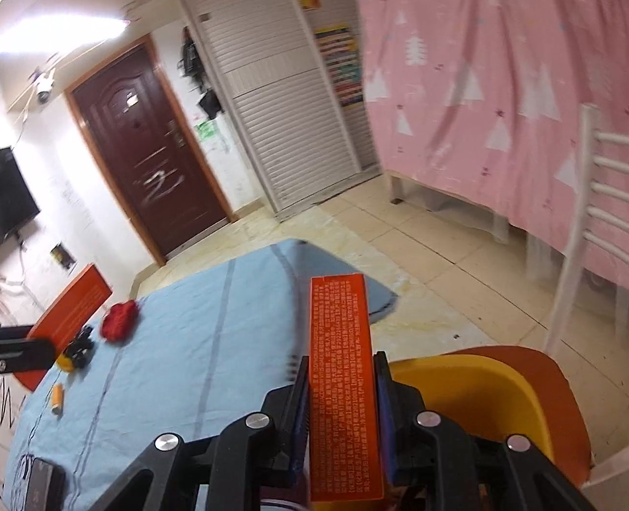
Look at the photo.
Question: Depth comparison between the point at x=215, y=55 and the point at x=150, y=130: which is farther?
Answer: the point at x=150, y=130

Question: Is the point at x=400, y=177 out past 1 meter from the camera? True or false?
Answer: true

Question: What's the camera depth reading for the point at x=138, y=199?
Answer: 2.36 meters

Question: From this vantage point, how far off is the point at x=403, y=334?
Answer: 1.08 meters

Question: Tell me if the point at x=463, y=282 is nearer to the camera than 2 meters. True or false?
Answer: true

